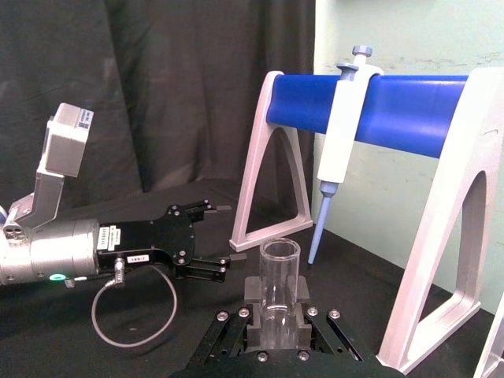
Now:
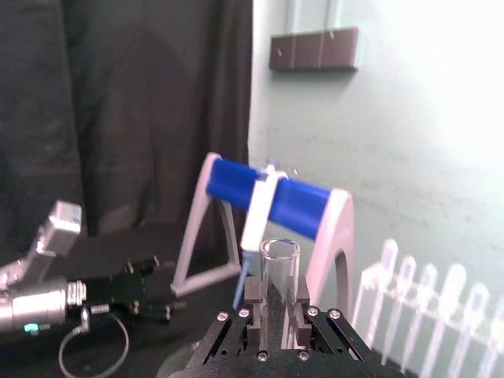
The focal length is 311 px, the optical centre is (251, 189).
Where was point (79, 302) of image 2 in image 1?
[111, 250]
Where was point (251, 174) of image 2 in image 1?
[328, 79]
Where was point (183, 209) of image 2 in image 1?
[242, 162]
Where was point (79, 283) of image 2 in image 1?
[112, 227]
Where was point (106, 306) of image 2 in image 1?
[146, 257]
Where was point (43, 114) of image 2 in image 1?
[82, 53]
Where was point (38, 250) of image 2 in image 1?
[40, 170]
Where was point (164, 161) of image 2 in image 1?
[218, 106]
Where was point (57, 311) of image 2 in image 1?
[84, 259]
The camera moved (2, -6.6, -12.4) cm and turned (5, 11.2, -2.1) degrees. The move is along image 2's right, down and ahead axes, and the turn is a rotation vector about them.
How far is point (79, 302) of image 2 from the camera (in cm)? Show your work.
In image 1: (111, 250)
Lens distortion: small
Without the rotation = (111, 250) rotated by (-5, -11.2, 2.1) degrees = (22, 281)
Parallax in x = 22 - 79 = -57 px
Pixels from centre = 22 - 251 = -229 px
Depth = (focal length × move right - pixels from centre × move ahead) / parallax = (311 × 2 - (-229) × (-12.4)) / (-57) = (622 - 2839.6) / (-57) = -2217.6 / (-57) = 38.9 cm
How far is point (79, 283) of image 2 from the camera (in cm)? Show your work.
In image 1: (112, 227)
Lens distortion: small
Without the rotation = (112, 227) rotated by (-5, -11.2, 2.1) degrees = (26, 254)
Parallax in x = 26 - 79 = -53 px
Pixels from centre = 26 - 251 = -225 px
Depth = (focal length × move right - pixels from centre × move ahead) / parallax = (311 × 2 - (-225) × (-12.4)) / (-53) = (622 - 2790) / (-53) = -2168 / (-53) = 40.9 cm
